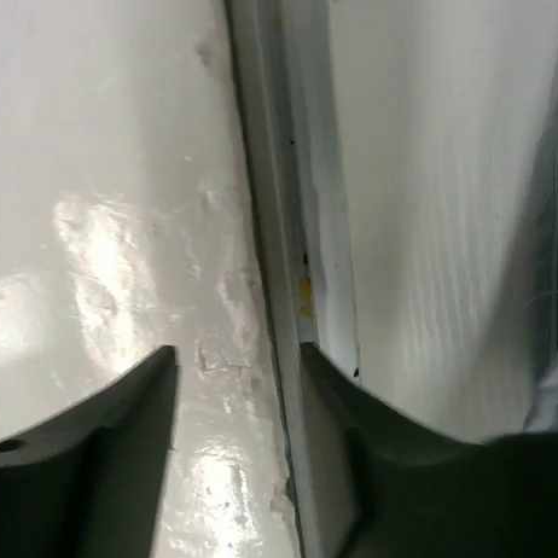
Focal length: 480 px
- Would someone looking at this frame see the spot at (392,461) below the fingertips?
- yes
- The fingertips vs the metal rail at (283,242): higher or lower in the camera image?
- lower
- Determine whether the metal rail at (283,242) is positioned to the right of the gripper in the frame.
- yes
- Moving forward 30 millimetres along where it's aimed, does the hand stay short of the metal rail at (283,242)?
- yes
